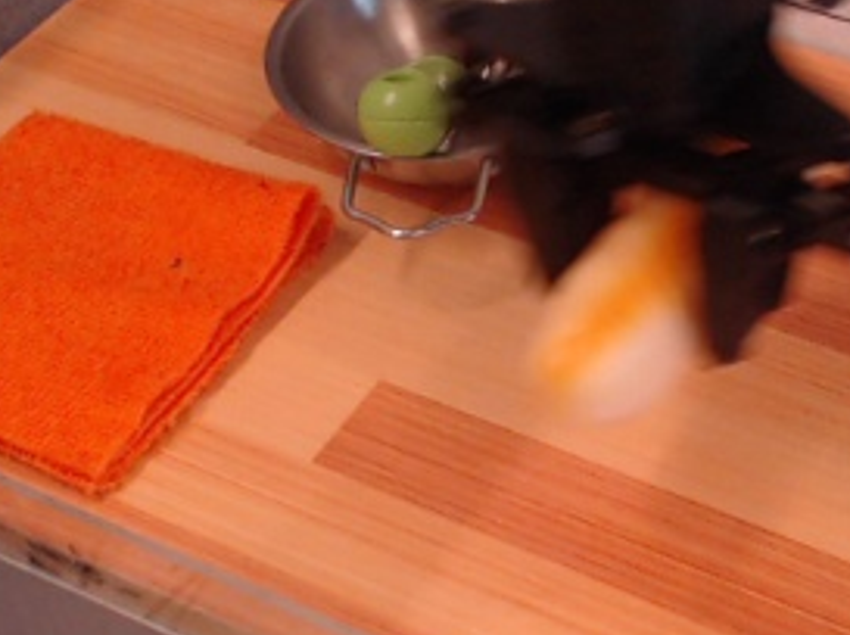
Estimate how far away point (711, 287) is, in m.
0.41
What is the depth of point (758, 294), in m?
0.40
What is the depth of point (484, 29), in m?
0.41
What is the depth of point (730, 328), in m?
0.41
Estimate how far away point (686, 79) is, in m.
0.38
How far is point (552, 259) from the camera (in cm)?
43.3
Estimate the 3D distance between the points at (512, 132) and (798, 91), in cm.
6.4
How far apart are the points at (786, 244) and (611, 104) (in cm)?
4.9
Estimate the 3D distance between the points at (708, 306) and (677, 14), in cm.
7.2
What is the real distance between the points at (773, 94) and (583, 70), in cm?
3.9
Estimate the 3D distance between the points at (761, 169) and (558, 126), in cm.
5.0
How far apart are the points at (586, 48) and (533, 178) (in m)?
0.04
